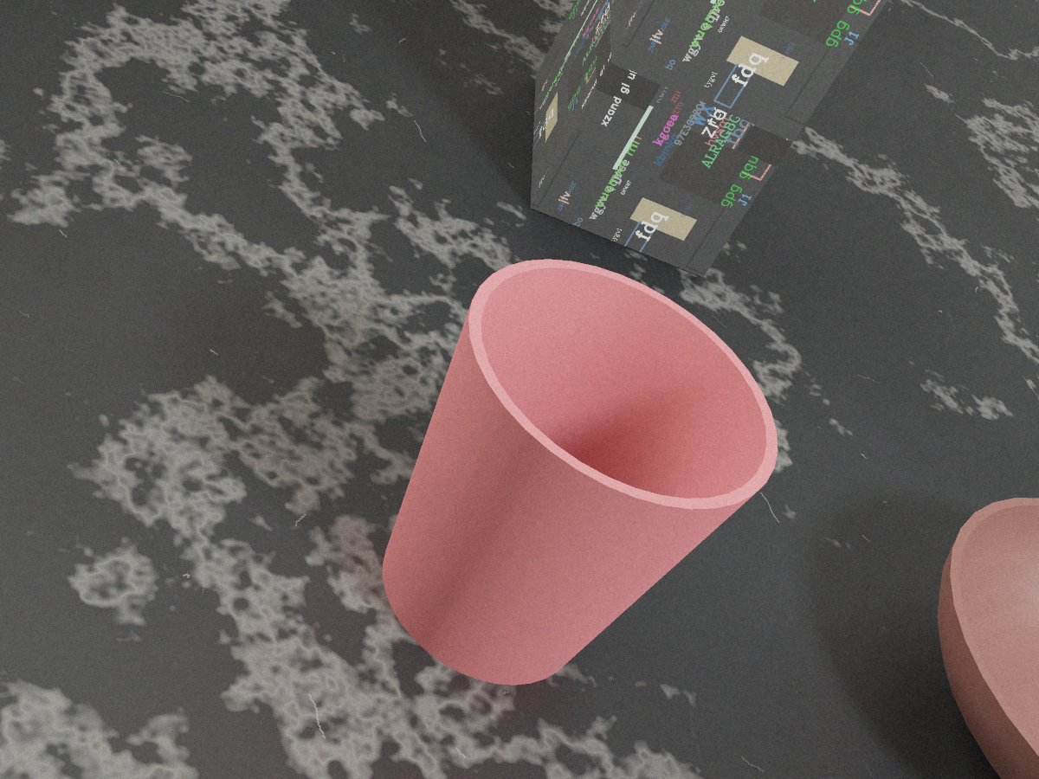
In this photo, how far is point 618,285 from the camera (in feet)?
1.275

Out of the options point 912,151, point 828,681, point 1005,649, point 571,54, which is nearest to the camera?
point 828,681

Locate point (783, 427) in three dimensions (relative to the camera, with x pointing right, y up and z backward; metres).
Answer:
(0.088, -0.013, -0.525)

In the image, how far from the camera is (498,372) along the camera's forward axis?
15.47 inches

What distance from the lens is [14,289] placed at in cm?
41.4

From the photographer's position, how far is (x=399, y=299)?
48.4 cm

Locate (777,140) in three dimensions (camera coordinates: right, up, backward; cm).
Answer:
(8.7, 8.4, -53.3)

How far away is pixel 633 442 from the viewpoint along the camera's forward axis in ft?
1.325

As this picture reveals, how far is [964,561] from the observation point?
18.51 inches

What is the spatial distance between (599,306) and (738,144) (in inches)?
6.52

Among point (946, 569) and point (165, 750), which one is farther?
point (946, 569)

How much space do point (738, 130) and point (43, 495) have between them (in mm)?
270

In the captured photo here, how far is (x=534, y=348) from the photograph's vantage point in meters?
0.394

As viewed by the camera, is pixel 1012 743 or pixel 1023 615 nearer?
pixel 1012 743

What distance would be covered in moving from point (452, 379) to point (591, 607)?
2.44 inches

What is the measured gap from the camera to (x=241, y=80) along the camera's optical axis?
53.3 centimetres

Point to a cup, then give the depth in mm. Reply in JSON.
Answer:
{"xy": [538, 518], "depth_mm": 342}

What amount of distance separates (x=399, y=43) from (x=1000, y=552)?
0.944 feet
